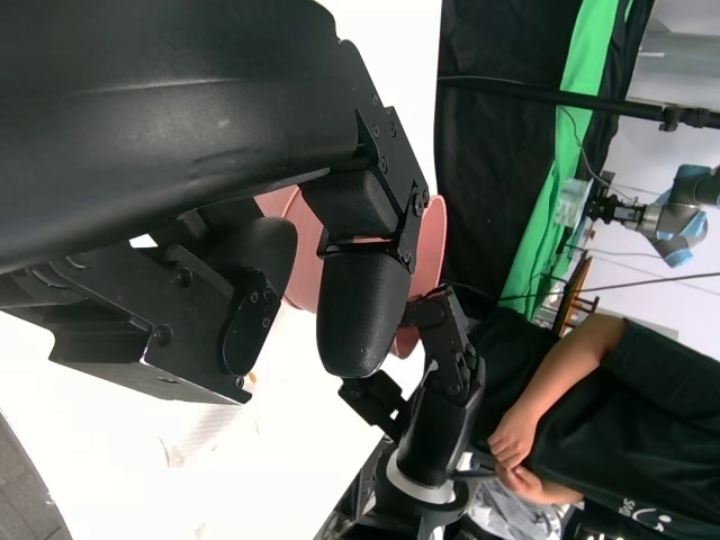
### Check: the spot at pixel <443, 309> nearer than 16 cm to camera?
No.

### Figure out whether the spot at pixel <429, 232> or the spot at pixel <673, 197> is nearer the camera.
spot at pixel <429, 232>

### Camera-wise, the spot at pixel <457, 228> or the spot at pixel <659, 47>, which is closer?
spot at pixel <457, 228>

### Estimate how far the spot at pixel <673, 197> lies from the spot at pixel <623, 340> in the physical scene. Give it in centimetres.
59.1

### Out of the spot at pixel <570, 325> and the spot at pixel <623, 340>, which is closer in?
spot at pixel <623, 340>

